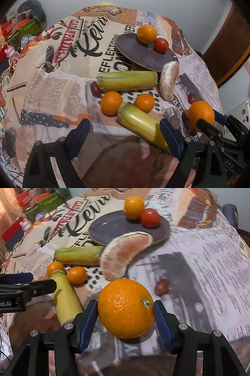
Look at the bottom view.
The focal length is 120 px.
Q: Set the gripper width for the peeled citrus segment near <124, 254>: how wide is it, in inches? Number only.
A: 1.8
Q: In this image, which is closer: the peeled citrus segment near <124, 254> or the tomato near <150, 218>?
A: peeled citrus segment
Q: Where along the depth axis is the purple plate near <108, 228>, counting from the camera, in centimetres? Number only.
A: 29.1
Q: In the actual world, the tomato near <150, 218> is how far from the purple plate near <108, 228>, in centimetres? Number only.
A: 10.5
